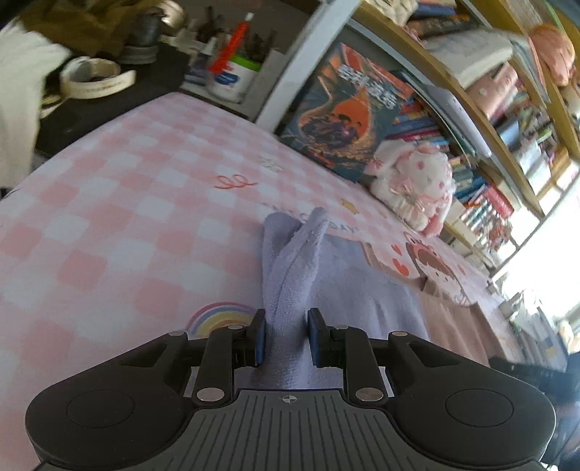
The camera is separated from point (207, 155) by 294 mm.
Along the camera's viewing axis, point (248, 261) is 211 mm out.
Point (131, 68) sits 261 mm from the camera.
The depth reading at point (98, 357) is 101 mm.
